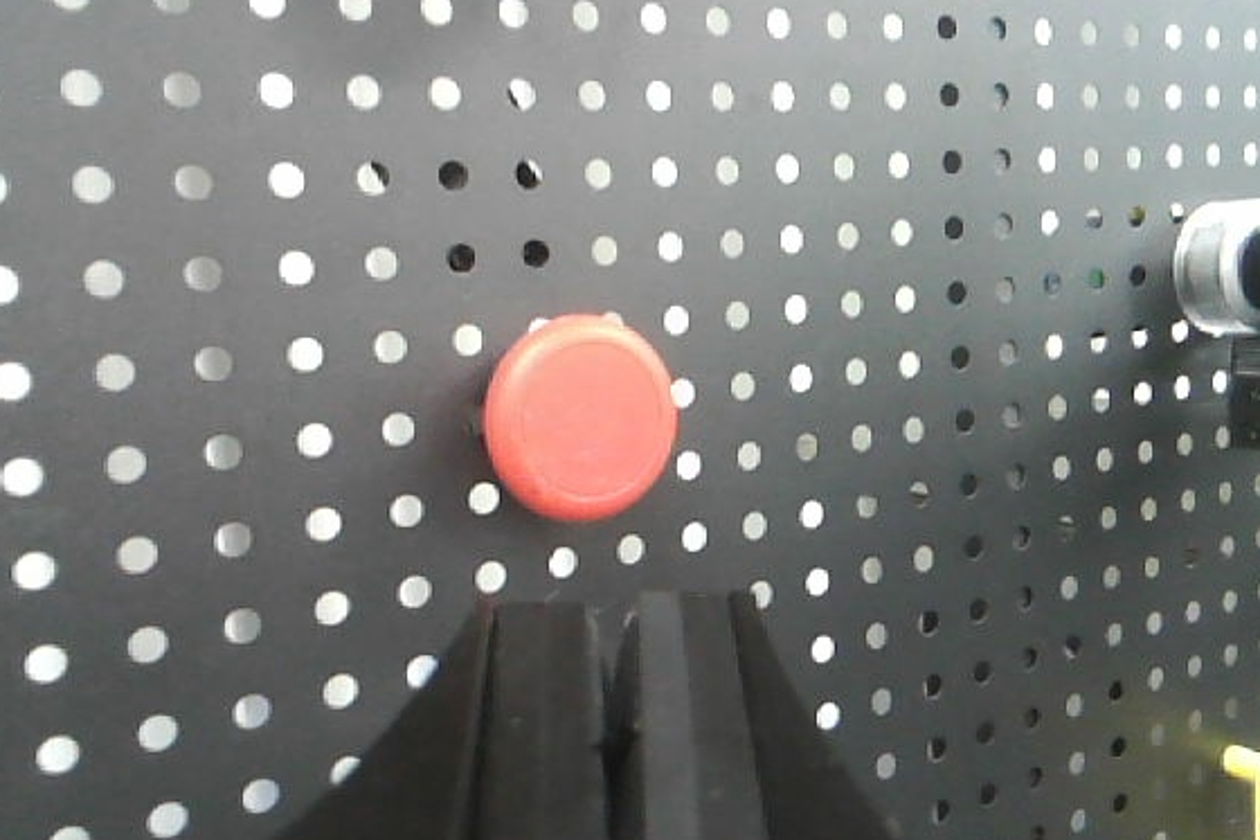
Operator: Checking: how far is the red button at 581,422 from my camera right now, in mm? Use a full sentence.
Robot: Along the camera's viewing axis, the red button at 581,422 is 215 millimeters out.
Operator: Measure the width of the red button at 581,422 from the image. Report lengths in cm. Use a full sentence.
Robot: The span of the red button at 581,422 from edge to edge is 3.8 centimeters.
